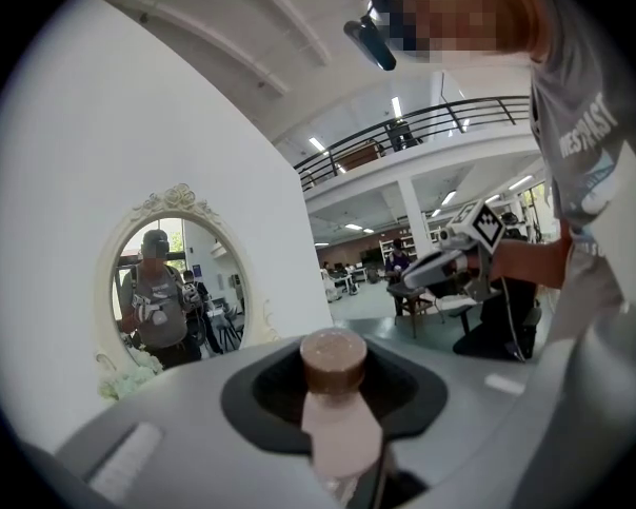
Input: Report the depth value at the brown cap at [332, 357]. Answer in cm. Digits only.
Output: 8.8
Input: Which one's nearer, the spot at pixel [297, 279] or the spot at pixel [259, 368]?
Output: spot at pixel [259, 368]
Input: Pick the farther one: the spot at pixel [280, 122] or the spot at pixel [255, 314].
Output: spot at pixel [280, 122]
